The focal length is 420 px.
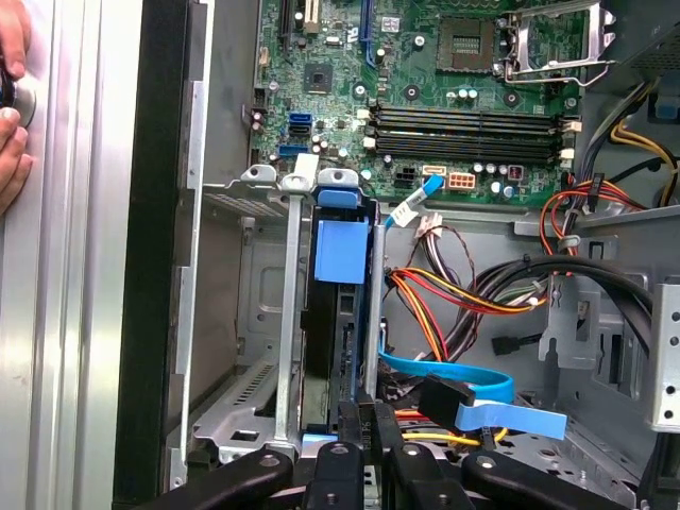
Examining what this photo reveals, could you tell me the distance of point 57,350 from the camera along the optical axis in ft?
1.157

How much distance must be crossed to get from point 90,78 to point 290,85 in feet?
0.571

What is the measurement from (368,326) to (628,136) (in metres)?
0.228

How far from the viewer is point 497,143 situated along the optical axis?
316mm

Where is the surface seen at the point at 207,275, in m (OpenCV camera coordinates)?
(-0.082, 0.009, 0.261)

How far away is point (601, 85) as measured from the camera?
31.5 centimetres

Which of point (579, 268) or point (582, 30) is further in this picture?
point (582, 30)

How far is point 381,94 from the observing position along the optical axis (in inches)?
12.73

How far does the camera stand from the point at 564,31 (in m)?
0.319

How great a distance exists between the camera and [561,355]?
27.7 cm

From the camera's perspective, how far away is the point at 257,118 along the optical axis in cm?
31.8

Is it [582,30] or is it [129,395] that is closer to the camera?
[129,395]

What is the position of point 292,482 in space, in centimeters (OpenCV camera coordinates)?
(-1.2, 5.7, 10.6)

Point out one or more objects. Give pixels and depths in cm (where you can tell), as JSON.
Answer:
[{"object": "disk", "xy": [340, 254], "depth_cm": 18.2}, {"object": "flat blue cable", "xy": [493, 388]}]

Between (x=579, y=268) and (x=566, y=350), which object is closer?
(x=579, y=268)

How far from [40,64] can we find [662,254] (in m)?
0.471

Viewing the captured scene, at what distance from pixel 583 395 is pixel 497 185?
0.160 metres

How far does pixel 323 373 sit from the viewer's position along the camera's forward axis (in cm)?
18.7
